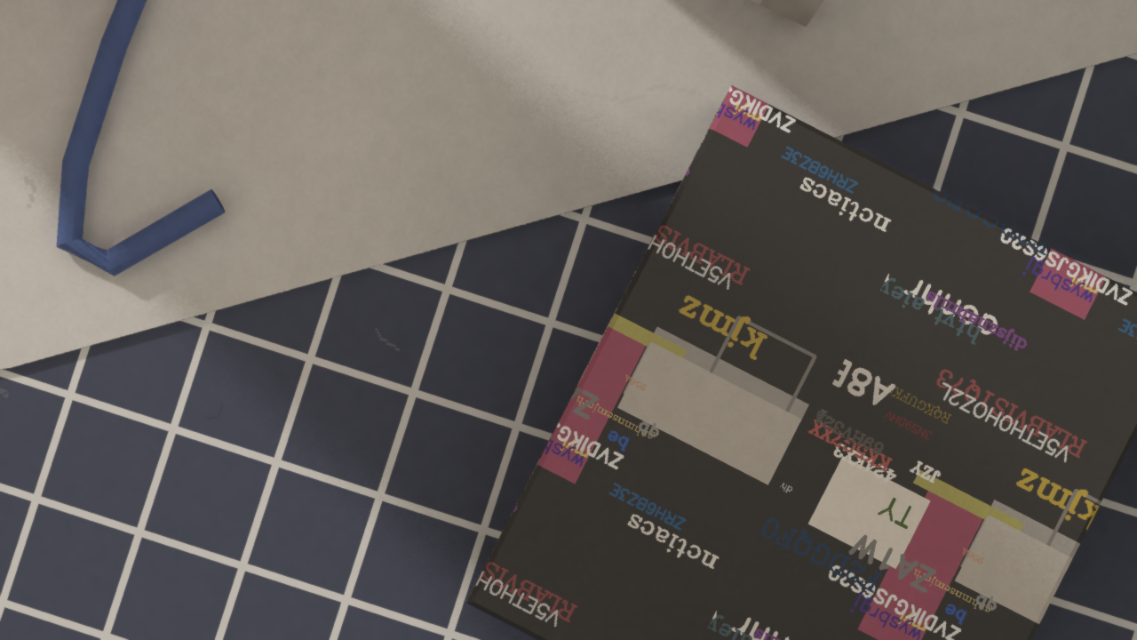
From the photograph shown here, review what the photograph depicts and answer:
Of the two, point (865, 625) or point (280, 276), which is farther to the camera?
point (280, 276)

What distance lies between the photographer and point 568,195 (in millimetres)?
388

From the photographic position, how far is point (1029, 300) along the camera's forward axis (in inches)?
14.15

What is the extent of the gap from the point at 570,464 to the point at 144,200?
0.087 metres

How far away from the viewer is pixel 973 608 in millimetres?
359

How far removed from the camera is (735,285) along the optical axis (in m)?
0.360

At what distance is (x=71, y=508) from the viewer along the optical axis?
388 mm

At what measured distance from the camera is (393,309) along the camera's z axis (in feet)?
1.275

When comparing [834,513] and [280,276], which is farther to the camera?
[280,276]

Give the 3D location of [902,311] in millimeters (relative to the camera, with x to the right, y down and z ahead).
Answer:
(51, -1, 359)

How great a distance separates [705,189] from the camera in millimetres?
360

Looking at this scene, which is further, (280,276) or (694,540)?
(280,276)

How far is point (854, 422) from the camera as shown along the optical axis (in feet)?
1.178

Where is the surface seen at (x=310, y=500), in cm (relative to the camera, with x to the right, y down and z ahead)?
(-4.3, 3.0, 38.8)

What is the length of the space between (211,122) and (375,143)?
27mm

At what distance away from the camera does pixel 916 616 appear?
359 mm

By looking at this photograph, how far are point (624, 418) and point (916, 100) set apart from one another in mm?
76

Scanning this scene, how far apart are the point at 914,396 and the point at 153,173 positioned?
0.425 ft

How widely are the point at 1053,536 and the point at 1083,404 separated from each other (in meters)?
0.021

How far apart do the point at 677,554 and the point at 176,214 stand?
3.92 inches

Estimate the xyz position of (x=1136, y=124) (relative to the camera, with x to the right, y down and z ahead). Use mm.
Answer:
(94, -32, 389)
